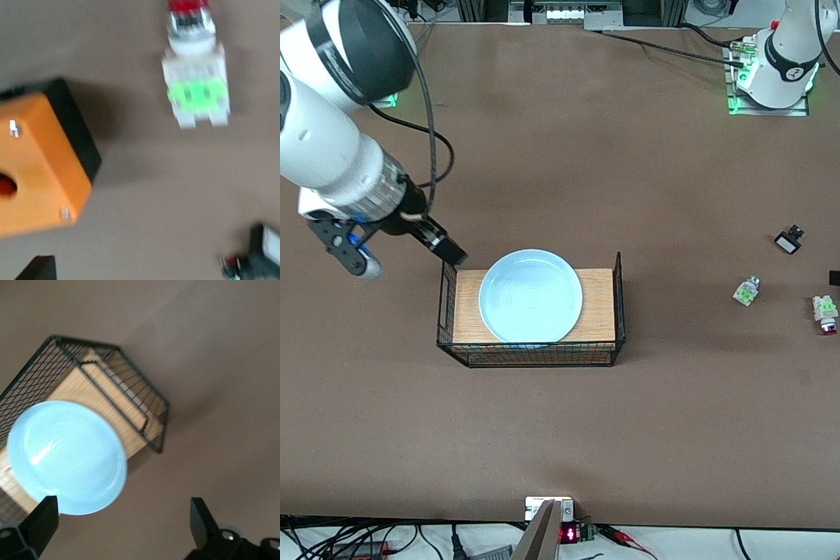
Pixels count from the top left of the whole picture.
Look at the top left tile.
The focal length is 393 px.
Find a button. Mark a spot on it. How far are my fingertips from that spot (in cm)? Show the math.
Where the fingertips would meet: pixel (174, 262), depth: about 16.4 cm
Button: pixel (196, 70), depth: about 23.4 cm
Forward = object depth - fingertip depth = 23.4 - 16.4 = 7.0 cm
Right of the fingertips: about 0.9 cm
Down from the fingertips: about -8.9 cm
Total distance = sqrt(forward^2 + right^2 + down^2) = sqrt(7.0^2 + 0.9^2 + (-8.9)^2) = 11.4 cm
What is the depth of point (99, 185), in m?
0.31
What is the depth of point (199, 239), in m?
0.34
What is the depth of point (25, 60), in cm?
26.5
